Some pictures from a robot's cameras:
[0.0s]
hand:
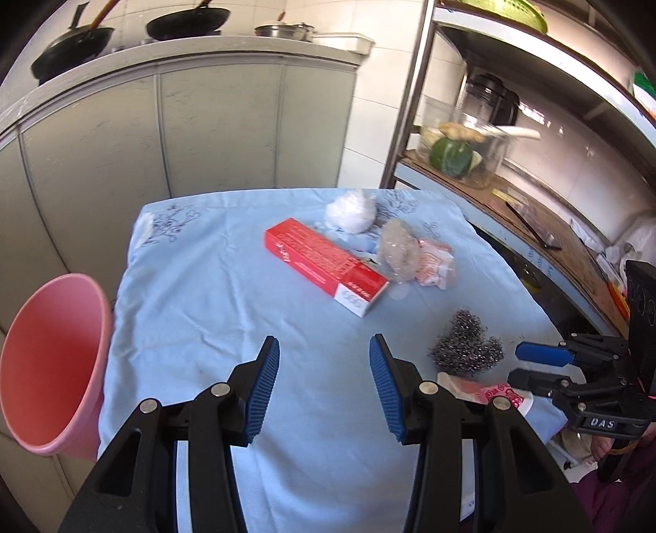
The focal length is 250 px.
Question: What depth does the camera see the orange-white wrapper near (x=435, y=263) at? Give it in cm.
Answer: About 25.4 centimetres

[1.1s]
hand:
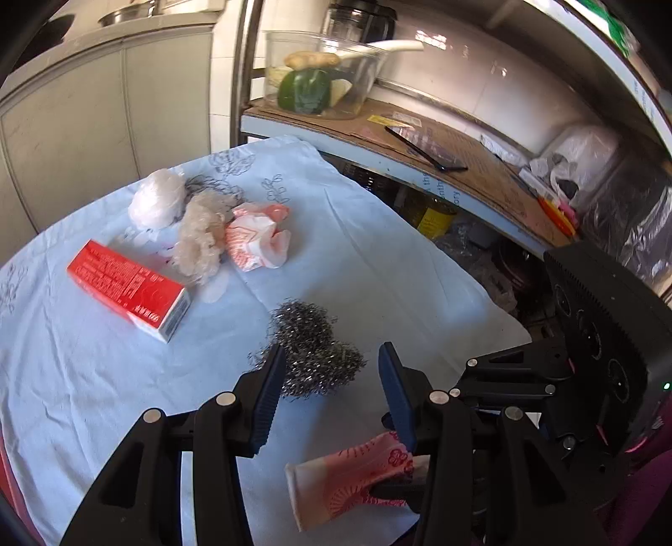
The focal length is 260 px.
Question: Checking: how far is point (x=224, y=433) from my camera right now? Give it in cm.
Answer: About 6.1 centimetres

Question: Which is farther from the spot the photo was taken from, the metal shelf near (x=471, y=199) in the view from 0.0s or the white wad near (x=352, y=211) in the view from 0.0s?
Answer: The metal shelf

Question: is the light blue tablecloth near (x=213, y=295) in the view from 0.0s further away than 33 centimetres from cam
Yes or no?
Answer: No

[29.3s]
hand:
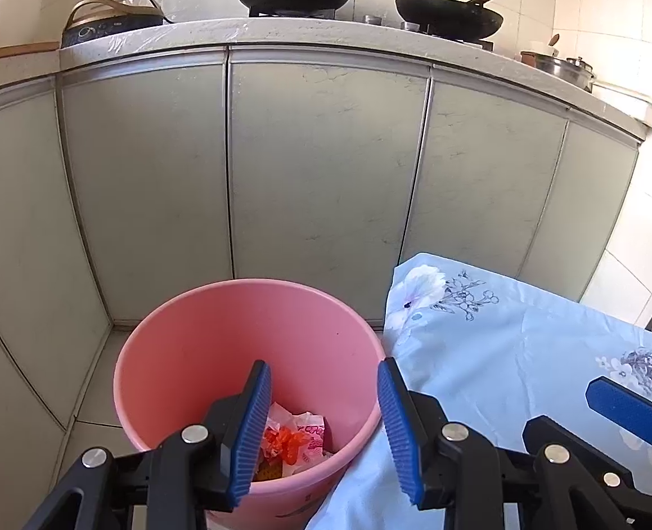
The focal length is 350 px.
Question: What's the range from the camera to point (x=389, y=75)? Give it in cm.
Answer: About 59.8 centimetres

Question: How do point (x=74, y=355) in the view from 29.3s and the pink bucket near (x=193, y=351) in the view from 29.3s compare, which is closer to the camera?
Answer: The pink bucket near (x=193, y=351) in the view from 29.3s

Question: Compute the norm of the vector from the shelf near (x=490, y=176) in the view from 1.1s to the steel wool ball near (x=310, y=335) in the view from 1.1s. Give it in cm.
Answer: About 45.9 centimetres

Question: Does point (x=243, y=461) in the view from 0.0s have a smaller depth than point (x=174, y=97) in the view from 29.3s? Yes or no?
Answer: Yes

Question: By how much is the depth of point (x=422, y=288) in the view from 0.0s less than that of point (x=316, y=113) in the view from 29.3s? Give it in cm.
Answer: 34.9 centimetres

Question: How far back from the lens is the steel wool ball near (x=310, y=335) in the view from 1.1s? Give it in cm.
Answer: About 15.9 centimetres

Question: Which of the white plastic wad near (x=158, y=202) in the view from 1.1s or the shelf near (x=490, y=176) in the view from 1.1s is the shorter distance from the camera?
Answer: The white plastic wad

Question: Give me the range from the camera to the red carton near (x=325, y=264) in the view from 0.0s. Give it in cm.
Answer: About 24.9 centimetres

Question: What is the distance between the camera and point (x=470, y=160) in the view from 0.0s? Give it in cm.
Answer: About 42.7 centimetres

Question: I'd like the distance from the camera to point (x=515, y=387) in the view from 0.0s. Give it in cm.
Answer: About 14.4 centimetres

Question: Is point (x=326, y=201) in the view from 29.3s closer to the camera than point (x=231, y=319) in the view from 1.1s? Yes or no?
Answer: No

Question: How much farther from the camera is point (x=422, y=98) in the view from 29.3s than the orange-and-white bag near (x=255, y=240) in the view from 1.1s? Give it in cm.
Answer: 44.8 centimetres

